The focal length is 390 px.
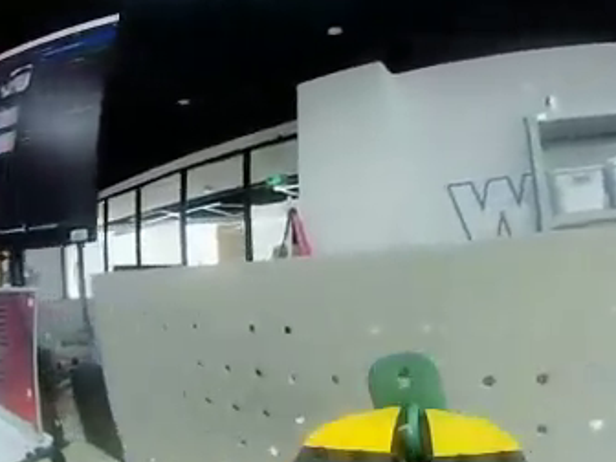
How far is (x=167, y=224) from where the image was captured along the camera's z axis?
498.1 cm

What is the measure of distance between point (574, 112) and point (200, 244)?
13.507 feet

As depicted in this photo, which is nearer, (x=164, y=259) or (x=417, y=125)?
(x=417, y=125)

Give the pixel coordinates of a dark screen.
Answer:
(8,136)

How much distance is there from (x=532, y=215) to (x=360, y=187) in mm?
1224

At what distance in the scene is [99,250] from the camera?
18.051 feet

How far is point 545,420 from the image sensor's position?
13.3 centimetres

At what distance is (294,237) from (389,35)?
5.151 feet

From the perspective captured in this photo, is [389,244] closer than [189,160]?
Yes

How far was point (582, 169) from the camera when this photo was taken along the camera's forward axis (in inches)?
62.58

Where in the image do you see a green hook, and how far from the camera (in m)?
(406,384), 0.125 m

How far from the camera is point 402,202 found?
2.639 m

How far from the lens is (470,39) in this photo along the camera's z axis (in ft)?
7.589

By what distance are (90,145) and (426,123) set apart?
2.532 meters

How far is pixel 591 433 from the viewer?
12.0cm

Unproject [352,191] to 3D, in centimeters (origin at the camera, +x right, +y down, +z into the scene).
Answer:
(32.2, -28.4, 278.6)

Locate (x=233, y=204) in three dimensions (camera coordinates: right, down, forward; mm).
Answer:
(-850, -294, 4358)

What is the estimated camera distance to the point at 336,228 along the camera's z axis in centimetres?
282.3
